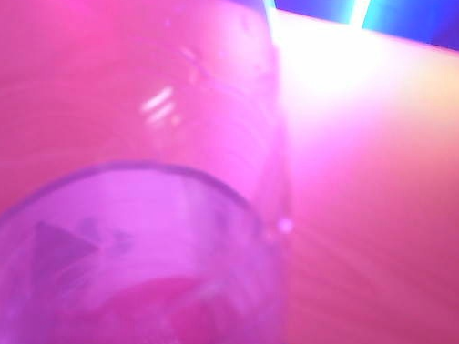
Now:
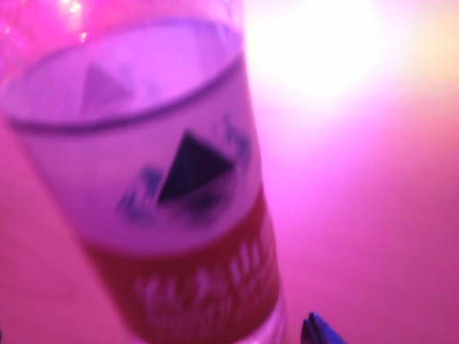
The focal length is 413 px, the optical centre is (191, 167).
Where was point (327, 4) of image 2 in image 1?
[388, 89]
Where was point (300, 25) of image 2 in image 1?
[359, 116]
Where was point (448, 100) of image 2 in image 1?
out of view
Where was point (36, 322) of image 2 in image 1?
out of view
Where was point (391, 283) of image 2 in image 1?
out of view
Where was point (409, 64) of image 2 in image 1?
out of view
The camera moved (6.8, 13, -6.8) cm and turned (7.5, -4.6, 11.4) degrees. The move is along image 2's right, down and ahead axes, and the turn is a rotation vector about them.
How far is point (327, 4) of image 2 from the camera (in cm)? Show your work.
Match in image 1: (388, 89)
Lens distortion: small
With the camera's turn undone = (388, 89) rotated by (-7.5, 4.6, -11.4) degrees = (411, 100)
Disparity in y = 100 − 4 = 96 px
Pixels from centre = 100 − 167 = -67 px
Depth = (focal length × move down − pixels from centre × move ahead) ÷ disparity = (413 × 13 − (-67) × (-6.8)) ÷ 96 = (5369 − 455.6) ÷ 96 = 4913.4 ÷ 96 = 51.2 cm
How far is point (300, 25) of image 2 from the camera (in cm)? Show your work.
Match in image 1: (359, 116)
Lens distortion: small
With the camera's turn undone = (359, 116) rotated by (-7.5, 4.6, -11.4) degrees = (388, 133)
Disparity in y = 133 − 25 = 108 px
Pixels from centre = 133 − 167 = -34 px
Depth = (focal length × move down − pixels from centre × move ahead) ÷ disparity = (413 × 13 − (-34) × (-6.8)) ÷ 108 = (5369 − 231.2) ÷ 108 = 5137.8 ÷ 108 = 47.6 cm
